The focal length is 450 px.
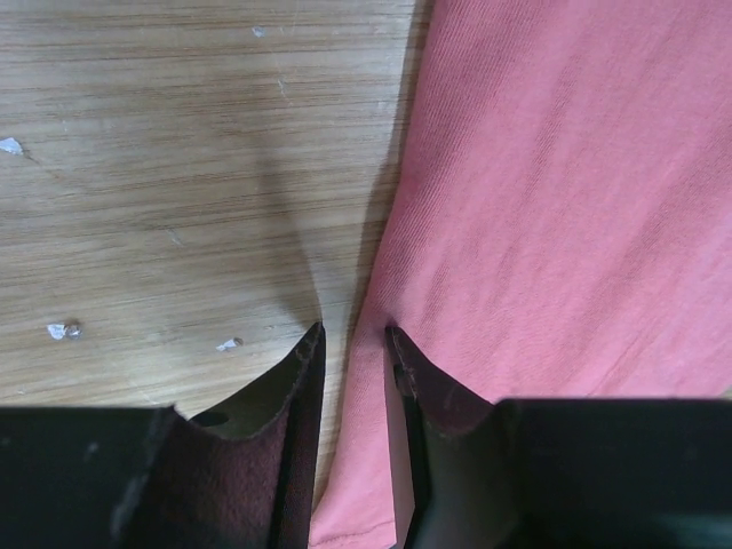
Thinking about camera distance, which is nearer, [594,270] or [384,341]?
[384,341]

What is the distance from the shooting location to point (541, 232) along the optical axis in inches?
5.84

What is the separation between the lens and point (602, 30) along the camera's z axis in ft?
0.36

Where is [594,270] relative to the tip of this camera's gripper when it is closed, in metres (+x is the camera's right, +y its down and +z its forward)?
(0.089, -0.021, 0.019)

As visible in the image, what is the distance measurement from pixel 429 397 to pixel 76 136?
9.1 cm

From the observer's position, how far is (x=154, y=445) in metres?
0.03

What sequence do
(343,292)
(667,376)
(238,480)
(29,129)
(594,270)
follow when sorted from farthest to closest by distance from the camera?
(667,376)
(594,270)
(343,292)
(29,129)
(238,480)

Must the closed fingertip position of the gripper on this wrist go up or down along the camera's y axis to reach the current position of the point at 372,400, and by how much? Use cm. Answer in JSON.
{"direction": "down", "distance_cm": 3.1}

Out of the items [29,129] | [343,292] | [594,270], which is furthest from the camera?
[594,270]

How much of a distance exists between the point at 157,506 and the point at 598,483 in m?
0.03

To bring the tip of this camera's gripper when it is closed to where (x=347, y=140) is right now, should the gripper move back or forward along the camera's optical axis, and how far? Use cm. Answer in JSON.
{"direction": "back", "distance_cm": 3.8}

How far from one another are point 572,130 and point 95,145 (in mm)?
121

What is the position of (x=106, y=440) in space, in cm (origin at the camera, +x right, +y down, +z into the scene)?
(-1.9, 1.2, 3.2)

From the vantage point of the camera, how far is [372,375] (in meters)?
0.17

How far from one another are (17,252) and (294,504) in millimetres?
91

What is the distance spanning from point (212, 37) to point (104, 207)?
0.156 ft

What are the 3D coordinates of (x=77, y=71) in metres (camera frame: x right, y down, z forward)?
(-0.057, -0.041, 0.088)

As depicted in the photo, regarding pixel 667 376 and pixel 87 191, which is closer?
pixel 87 191

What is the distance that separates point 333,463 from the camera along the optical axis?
0.680 ft

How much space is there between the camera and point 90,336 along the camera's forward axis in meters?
0.13

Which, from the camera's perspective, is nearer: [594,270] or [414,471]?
[414,471]

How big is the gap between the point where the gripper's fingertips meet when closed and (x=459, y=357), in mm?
50

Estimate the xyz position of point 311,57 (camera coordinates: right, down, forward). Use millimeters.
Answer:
(-12, -48, 98)

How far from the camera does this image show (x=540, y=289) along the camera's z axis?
166 mm

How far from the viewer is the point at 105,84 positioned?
9.0 cm

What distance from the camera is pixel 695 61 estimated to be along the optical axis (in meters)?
0.12

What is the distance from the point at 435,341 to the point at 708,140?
0.11 metres
